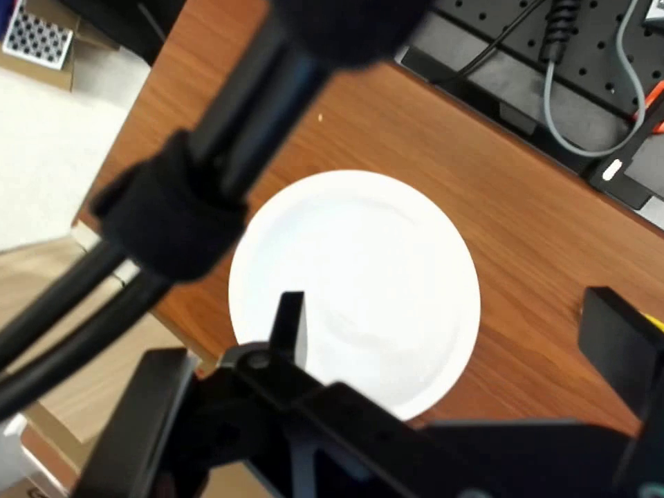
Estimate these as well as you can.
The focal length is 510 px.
Point to a bowl, then give the depth in cm. Don't guess: give can't see it if it isn't shown.
Answer:
(x=372, y=276), 47.4 centimeters
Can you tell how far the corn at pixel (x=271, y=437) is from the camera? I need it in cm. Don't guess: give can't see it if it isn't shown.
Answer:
can't see it
